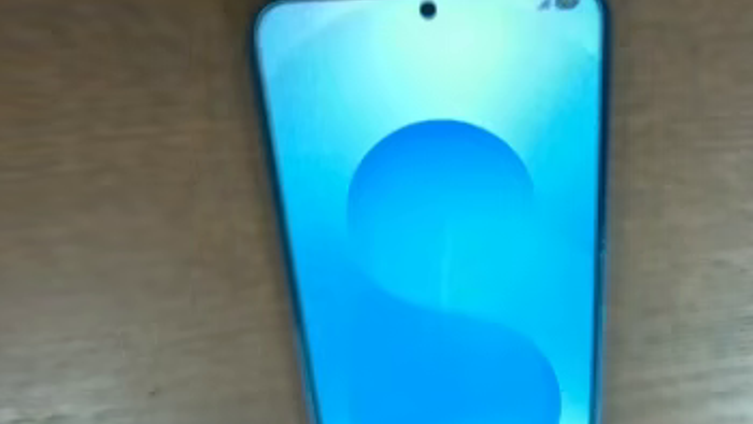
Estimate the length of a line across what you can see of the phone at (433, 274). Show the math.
Actual span: about 7.7 cm
Edge pixels: (291, 283), (602, 265)
Span in the image = sqrt((602 - 291)^2 + (283 - 265)^2) = 312 px
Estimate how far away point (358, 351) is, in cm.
18.2
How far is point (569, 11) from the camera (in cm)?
14.9
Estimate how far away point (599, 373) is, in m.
0.19
